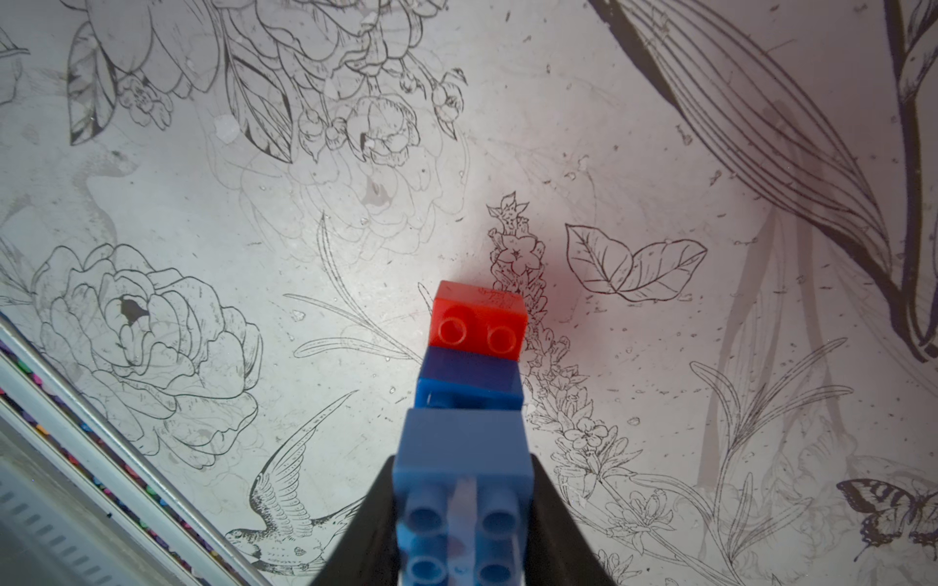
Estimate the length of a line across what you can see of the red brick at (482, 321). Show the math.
Real size ≈ 3.2 cm
Edge pixels: (432, 312), (526, 329)
Apparent size = sqrt((526 - 432)^2 + (329 - 312)^2) = 96 px
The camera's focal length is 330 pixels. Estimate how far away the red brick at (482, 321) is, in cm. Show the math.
Depth = focal length * real size / apparent size = 330 * 3.2 / 96 = 11.0 cm
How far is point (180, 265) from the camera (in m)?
0.172
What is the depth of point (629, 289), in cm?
16.2
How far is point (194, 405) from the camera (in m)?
0.201
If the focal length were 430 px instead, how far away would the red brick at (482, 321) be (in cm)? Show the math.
Depth = focal length * real size / apparent size = 430 * 3.2 / 96 = 14.3 cm
